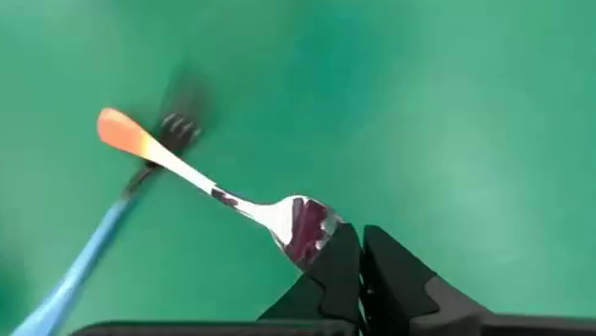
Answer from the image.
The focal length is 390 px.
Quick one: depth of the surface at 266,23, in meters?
~0.216 m

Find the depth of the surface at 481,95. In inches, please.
~7.4 in

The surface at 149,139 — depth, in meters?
~0.211 m

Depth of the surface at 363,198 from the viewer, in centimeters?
~18.8 cm

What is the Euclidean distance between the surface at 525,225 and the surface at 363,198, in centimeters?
~7.5 cm

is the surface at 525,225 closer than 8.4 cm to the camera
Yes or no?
No

